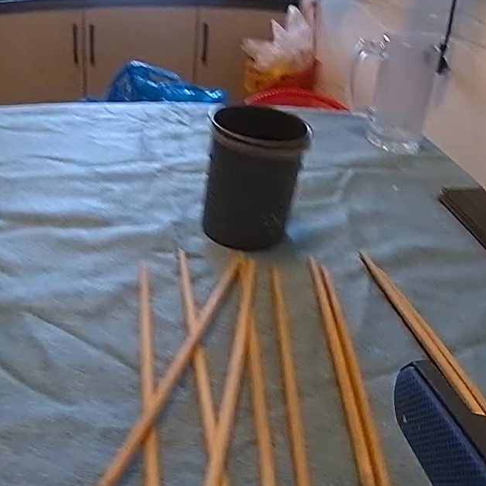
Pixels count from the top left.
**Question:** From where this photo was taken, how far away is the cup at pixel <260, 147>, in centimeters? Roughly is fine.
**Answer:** I'd say 34 centimeters.

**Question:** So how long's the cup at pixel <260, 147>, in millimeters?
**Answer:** Approximately 122 millimeters.

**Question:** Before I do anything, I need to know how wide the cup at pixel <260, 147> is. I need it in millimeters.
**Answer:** About 70 millimeters across.

